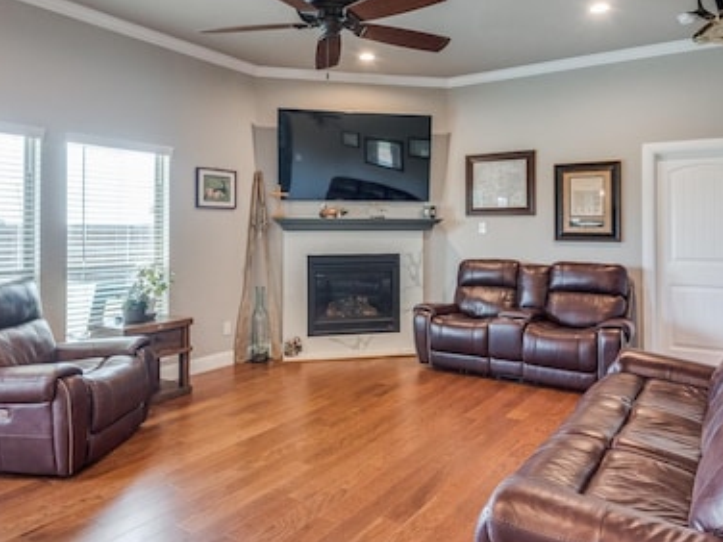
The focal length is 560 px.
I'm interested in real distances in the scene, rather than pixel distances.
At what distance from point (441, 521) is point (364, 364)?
114 inches

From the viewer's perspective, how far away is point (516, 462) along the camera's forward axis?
3.16 metres

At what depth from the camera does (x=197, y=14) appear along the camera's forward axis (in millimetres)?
4185

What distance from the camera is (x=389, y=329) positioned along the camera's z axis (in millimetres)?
5790

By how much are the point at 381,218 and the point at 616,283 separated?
229cm

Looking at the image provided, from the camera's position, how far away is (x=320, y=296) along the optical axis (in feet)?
18.7

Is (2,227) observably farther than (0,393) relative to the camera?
Yes

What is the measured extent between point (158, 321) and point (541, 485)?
3.53m

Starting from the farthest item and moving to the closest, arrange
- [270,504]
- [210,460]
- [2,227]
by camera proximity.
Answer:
[2,227] > [210,460] > [270,504]

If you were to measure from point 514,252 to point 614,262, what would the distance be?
96 cm

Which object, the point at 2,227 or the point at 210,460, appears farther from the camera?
the point at 2,227

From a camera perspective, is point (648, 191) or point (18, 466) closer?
point (18, 466)

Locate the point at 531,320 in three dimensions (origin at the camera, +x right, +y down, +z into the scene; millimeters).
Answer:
(1458, 403, 4773)

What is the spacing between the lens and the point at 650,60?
4.75 meters

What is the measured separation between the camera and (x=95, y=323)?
442 cm

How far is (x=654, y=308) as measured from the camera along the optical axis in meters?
4.91

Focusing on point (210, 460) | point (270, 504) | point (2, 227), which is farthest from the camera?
point (2, 227)

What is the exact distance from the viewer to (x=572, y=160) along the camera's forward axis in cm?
522

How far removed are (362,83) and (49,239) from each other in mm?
3238

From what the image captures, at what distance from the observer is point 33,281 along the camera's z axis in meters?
3.91

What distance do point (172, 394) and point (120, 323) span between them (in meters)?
0.70

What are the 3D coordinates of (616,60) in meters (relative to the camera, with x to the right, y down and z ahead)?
(2.35, -1.94, 4.90)

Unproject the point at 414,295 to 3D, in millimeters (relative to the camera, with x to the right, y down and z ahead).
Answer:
(561, 230, 5846)
